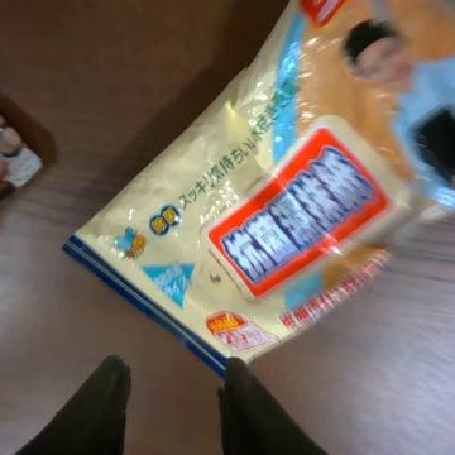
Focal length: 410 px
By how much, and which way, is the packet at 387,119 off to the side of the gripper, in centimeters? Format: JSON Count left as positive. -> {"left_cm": -7.7}
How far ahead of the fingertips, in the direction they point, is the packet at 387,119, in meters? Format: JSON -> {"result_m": 0.078}
